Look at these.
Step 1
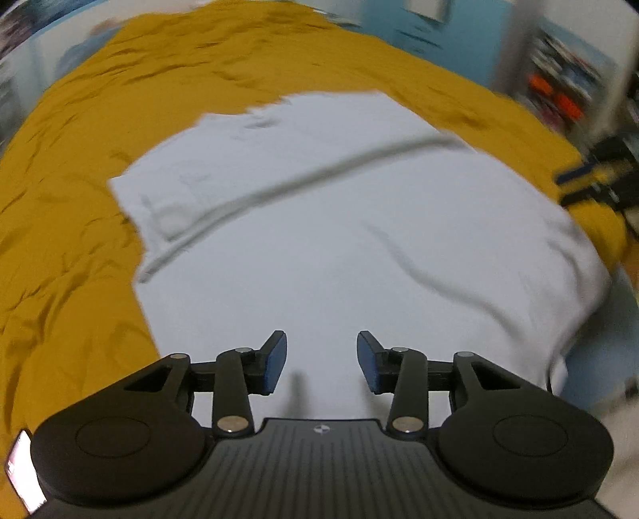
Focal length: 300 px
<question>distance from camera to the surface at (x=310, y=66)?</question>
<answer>64.2 cm</answer>
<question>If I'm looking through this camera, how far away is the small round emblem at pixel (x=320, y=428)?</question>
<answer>6.0 cm</answer>
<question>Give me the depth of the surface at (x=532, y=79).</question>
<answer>126.6 cm</answer>
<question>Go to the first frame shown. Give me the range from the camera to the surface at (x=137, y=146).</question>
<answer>43.2 cm</answer>
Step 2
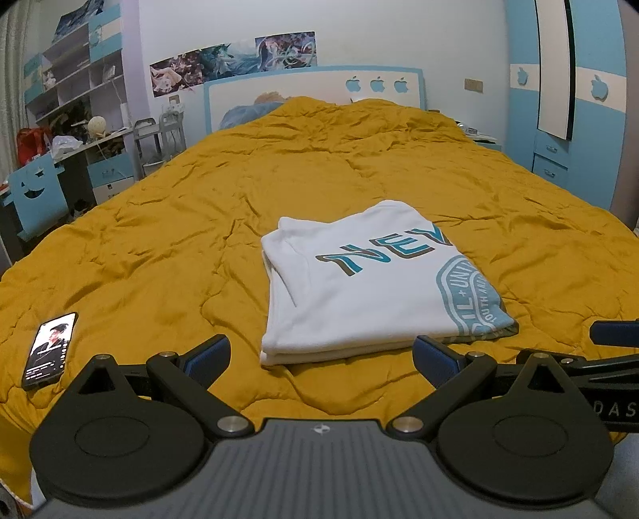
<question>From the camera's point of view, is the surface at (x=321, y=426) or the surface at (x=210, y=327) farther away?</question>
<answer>the surface at (x=210, y=327)</answer>
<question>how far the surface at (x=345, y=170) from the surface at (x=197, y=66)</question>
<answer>180.7 cm</answer>
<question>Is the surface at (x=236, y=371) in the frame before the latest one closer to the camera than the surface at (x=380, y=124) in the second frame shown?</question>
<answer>yes</answer>
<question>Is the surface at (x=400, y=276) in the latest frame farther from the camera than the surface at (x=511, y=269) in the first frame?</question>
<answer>yes</answer>
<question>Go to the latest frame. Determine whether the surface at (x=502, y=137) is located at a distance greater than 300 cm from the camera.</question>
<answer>no</answer>
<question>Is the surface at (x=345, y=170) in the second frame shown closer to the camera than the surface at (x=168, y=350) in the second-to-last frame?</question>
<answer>no</answer>
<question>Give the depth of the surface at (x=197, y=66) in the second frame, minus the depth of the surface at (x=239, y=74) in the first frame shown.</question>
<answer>111.4 cm</answer>
